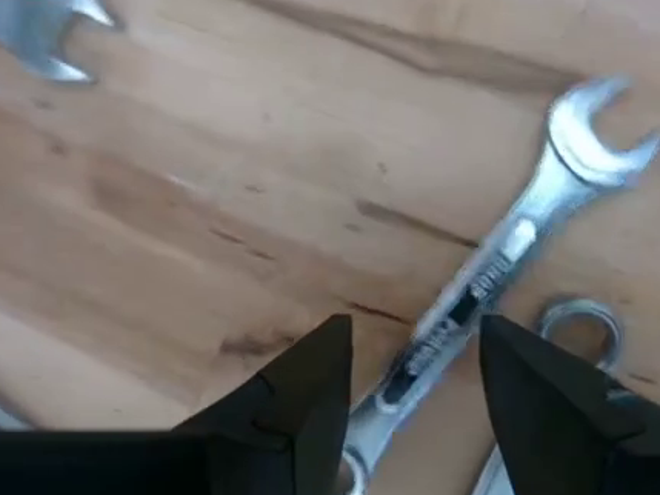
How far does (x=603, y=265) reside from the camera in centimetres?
10.9

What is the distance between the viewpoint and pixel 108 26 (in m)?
0.132

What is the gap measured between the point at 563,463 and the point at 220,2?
0.407ft

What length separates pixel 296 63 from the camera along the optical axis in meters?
0.122

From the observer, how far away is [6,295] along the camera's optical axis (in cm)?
14.4

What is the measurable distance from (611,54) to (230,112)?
0.091m

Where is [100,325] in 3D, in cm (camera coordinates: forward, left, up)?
(13.8, 6.1, -2.1)

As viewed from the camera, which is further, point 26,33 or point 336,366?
point 26,33

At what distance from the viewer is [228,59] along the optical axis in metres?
0.126

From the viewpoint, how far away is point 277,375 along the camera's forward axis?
0.074 meters

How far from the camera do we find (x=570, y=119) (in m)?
0.107

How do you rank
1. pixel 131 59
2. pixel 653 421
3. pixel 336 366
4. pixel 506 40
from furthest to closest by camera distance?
pixel 131 59, pixel 506 40, pixel 336 366, pixel 653 421

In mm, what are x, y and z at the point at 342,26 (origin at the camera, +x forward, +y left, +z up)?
(120, -3, 53)

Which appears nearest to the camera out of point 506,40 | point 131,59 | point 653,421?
point 653,421

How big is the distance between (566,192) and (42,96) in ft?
0.447

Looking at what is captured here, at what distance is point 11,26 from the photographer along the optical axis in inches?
5.28

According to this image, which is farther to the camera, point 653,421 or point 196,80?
point 196,80

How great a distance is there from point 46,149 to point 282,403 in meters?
0.111

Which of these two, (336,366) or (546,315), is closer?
(336,366)

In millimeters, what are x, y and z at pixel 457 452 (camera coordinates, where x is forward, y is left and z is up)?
(119, -31, -50)

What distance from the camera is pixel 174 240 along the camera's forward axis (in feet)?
0.433

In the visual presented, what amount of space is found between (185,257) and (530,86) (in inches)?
3.72

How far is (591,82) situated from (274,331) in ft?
0.315
